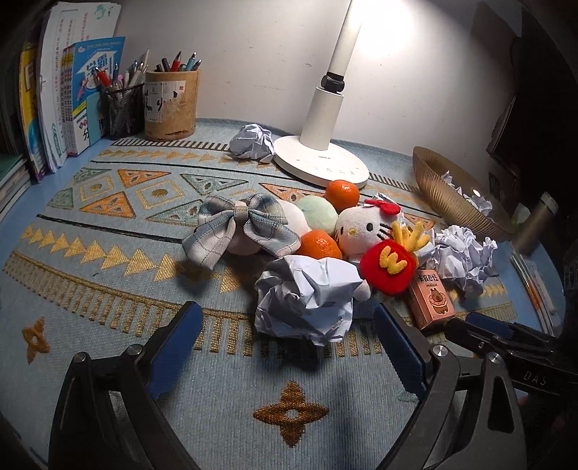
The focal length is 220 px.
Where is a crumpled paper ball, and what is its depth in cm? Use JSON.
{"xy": [307, 296], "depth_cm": 10.2}
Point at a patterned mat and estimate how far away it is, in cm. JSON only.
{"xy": [108, 289], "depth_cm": 12.5}
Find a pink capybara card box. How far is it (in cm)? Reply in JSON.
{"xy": [430, 300], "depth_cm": 16.1}
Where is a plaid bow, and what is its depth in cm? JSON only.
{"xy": [265, 218], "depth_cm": 15.4}
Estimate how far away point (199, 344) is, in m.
0.122
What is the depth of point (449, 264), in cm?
17.9
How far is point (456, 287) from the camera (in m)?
0.209
